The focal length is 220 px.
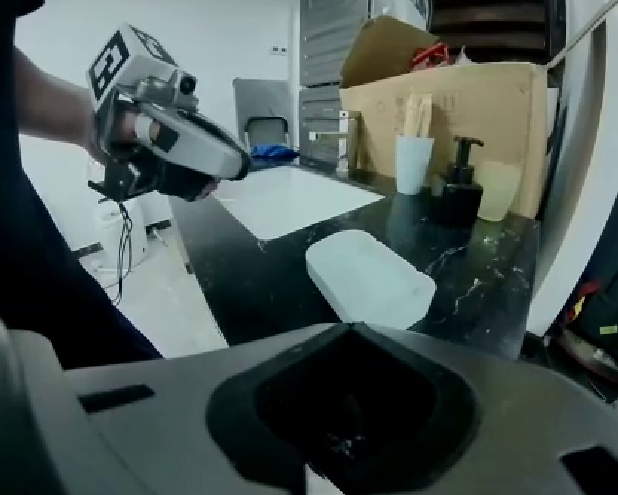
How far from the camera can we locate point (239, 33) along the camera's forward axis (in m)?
1.669

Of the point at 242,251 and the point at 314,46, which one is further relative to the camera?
the point at 314,46

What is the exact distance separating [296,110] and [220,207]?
2411mm

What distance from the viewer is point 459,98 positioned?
0.976ft

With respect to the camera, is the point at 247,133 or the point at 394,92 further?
the point at 247,133

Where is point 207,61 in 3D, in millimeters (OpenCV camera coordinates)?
(-1057, -1687, 1680)

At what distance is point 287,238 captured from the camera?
1.004 ft

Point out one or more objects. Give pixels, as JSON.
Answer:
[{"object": "soap dish", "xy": [369, 277]}]

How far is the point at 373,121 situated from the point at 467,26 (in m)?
1.744

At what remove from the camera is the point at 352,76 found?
1.800 ft

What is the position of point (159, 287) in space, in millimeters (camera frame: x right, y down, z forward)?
(-1063, 302, 1529)

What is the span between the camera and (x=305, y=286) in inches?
8.89

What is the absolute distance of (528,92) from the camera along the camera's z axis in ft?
0.643

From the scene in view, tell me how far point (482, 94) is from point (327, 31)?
2.896 feet

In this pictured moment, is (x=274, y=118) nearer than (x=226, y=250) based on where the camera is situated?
No

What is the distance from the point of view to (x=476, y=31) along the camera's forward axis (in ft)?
3.132

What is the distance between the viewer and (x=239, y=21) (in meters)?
1.603

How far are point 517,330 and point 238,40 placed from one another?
9.103 ft
